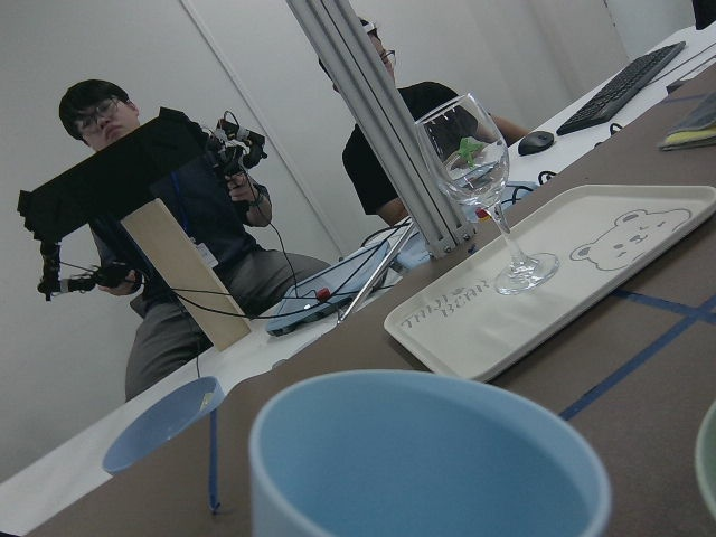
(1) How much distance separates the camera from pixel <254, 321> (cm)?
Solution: Maybe 136.0cm.
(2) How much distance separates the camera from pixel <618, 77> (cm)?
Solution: Maybe 138.3cm.
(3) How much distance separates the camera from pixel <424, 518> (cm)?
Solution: Maybe 17.2cm.
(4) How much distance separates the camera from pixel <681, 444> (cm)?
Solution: Maybe 29.1cm.
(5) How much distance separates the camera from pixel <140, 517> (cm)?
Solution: Maybe 54.9cm.
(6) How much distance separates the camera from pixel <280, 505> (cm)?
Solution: Maybe 11.0cm.
